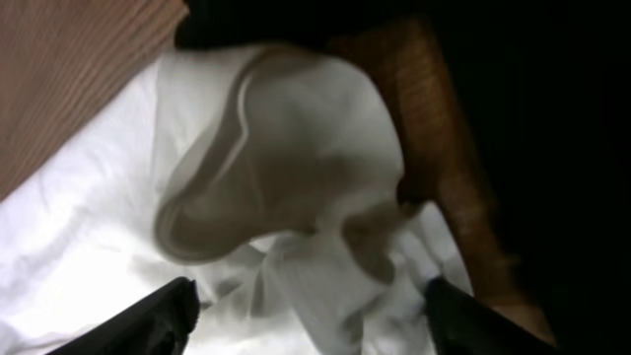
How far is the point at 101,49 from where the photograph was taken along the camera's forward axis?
0.121 metres

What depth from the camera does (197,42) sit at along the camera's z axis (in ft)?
0.313

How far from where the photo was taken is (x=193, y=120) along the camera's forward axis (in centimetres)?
10.3

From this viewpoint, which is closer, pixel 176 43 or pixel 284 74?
pixel 284 74

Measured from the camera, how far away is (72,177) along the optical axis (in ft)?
0.512

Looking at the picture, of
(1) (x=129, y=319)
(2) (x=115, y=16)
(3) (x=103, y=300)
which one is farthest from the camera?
(3) (x=103, y=300)

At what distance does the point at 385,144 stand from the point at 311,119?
20 mm

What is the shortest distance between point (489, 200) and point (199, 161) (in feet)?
0.271

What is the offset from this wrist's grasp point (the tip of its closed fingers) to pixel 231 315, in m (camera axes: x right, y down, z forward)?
(-0.031, 0.018, 0.026)

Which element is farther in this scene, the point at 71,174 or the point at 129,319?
the point at 71,174

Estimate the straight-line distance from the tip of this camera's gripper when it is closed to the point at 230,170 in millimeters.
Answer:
44

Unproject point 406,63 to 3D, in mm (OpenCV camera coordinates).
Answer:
(23, -28, 78)

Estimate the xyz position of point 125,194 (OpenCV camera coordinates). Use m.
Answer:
(-0.084, 0.008, 0.142)

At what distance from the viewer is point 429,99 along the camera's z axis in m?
0.079

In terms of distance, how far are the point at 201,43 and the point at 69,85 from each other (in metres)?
0.084

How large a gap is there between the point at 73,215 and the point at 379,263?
0.549 ft

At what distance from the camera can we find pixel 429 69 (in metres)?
0.077

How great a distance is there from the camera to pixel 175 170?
114 millimetres

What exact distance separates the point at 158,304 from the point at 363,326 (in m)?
0.054

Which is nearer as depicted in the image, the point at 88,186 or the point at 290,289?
the point at 290,289

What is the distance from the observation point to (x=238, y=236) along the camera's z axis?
0.103 metres

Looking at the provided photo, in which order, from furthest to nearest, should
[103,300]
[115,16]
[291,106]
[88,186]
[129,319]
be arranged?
[103,300] → [88,186] → [115,16] → [291,106] → [129,319]

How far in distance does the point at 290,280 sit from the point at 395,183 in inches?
1.56

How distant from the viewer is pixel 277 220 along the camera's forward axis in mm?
97

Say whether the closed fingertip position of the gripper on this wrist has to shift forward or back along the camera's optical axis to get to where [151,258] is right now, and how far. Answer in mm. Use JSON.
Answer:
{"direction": "forward", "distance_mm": 57}

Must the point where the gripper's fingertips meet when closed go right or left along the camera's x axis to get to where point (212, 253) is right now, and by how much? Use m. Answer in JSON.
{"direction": "left", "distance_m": 0.033}

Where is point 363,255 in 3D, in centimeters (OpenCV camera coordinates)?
(1.3, 2.1, 8.5)
